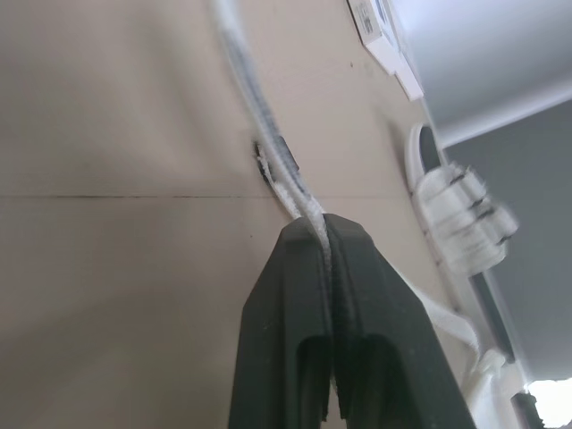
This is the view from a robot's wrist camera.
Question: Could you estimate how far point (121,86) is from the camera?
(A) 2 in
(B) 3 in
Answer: B

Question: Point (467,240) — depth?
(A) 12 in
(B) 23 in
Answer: A

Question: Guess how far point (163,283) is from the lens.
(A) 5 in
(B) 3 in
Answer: B

